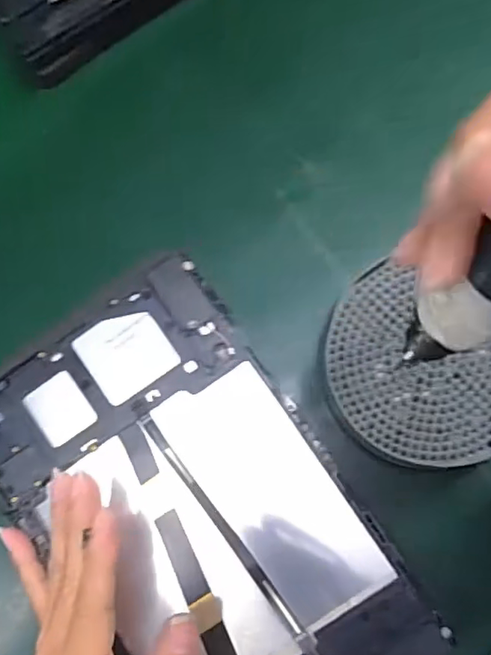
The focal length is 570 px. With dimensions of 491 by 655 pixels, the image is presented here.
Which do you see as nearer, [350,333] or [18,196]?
[350,333]

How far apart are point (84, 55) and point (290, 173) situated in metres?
0.138

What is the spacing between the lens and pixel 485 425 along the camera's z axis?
0.308 m

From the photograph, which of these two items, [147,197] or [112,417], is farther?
[147,197]

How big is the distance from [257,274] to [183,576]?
0.168 meters

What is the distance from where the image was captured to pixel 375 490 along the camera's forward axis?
0.301 metres

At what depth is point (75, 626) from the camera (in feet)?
0.672

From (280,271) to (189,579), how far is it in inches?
6.79

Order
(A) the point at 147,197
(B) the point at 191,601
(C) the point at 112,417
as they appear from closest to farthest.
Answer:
(B) the point at 191,601
(C) the point at 112,417
(A) the point at 147,197

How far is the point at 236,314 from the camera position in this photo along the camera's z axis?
32.7cm

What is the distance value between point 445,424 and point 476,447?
19 millimetres

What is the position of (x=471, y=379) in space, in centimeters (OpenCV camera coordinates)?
(11.6, 3.2, 31.6)

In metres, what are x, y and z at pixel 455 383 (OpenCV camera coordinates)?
(0.108, 0.033, 0.314)

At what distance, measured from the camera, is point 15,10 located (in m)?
0.365

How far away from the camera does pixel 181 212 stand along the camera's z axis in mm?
354

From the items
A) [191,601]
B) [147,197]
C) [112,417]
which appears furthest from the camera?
[147,197]

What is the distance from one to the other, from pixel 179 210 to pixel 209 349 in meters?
0.097

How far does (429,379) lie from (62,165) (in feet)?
0.803

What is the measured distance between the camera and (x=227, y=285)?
0.337m

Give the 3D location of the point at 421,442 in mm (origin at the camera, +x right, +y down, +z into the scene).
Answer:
(91, 63, 304)

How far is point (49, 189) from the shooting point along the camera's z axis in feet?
1.205

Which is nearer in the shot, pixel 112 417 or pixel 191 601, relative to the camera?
pixel 191 601

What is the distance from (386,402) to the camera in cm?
31.0
